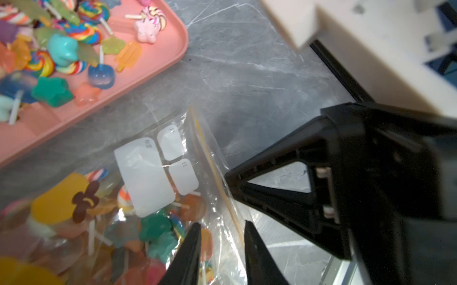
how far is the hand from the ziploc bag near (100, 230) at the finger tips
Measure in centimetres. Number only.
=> 7.9
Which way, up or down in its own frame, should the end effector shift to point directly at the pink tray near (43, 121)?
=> up
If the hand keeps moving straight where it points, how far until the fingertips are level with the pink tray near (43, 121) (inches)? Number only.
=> 2.2
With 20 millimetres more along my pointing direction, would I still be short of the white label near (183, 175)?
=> Yes
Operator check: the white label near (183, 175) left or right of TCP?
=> left
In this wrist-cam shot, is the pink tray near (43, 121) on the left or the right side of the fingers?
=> left
